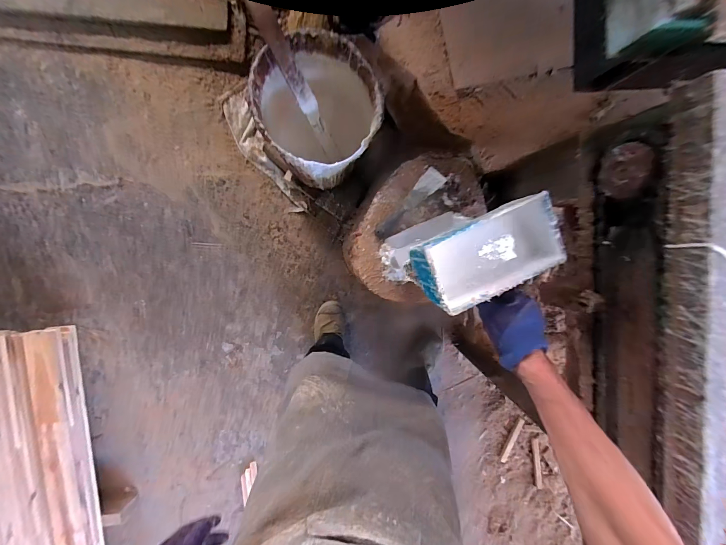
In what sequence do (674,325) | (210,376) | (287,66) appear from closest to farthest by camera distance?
(674,325) < (287,66) < (210,376)

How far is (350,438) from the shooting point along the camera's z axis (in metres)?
0.595

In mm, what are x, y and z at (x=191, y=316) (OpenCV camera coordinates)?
(-609, 157, 1125)

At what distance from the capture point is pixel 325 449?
548 mm

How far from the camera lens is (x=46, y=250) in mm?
1086

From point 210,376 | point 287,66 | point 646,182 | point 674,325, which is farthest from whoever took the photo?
point 210,376

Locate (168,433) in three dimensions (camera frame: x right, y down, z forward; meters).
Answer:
(-0.712, 0.588, 1.158)

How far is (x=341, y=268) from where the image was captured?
3.794 ft

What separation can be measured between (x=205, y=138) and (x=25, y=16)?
2.238 ft

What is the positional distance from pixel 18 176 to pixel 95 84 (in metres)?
0.397

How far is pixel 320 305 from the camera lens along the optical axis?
3.797 feet

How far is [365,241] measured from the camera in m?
0.713

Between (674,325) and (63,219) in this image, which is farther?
(63,219)

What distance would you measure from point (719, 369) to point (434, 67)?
1180 mm

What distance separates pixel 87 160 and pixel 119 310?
52.8 cm

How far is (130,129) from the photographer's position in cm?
108.0

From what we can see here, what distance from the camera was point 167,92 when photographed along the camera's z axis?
1.092 meters

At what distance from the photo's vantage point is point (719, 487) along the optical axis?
34.4 cm

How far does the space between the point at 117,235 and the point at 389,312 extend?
3.247 ft

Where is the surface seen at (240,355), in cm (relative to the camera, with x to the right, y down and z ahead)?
(-44.5, 30.0, 115.3)

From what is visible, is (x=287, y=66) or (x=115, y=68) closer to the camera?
(x=287, y=66)

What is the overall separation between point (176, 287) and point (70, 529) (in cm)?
81.1
